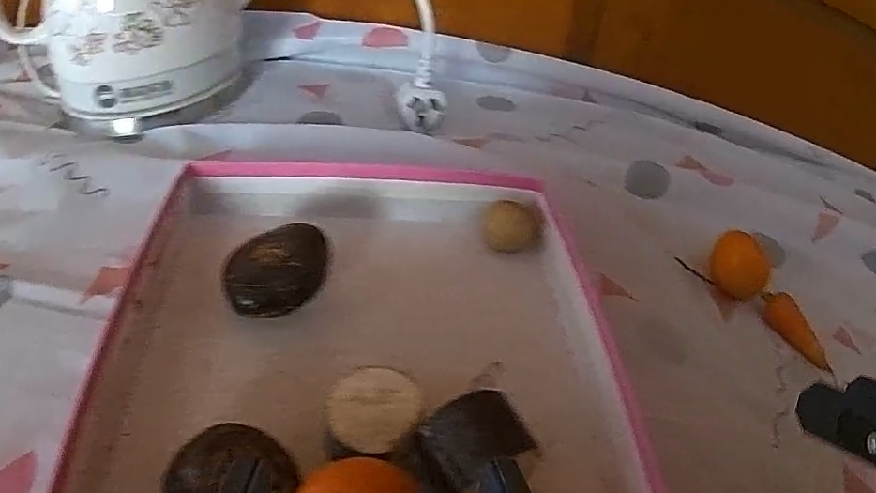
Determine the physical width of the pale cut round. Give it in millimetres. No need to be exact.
32
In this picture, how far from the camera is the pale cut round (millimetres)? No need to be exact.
182
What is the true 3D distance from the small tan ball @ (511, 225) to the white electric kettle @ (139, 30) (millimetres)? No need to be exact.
259
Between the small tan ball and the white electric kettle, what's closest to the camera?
small tan ball
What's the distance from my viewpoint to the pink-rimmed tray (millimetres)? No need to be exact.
283
